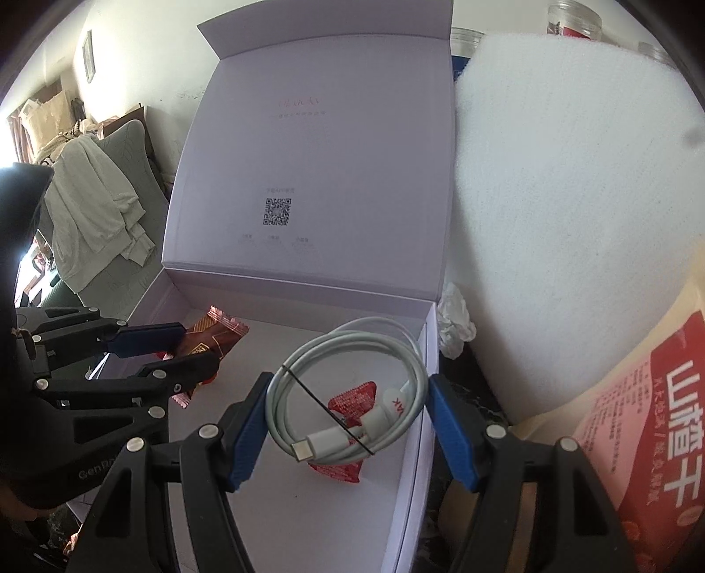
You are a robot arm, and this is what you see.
What is the distance between the camera and the red candy at x=357, y=400?
a. 11 cm
b. 16 cm
c. 8 cm
=> b
What is the distance between the camera and pixel x=370, y=258?
a. 16 cm
b. 8 cm
=> a
What is the distance between the camera and pixel x=423, y=199?
a. 10 cm
b. 35 cm
c. 23 cm
d. 15 cm
=> d
What is the distance between the camera and pixel x=413, y=86?
a. 7 cm
b. 3 cm
c. 14 cm
=> c
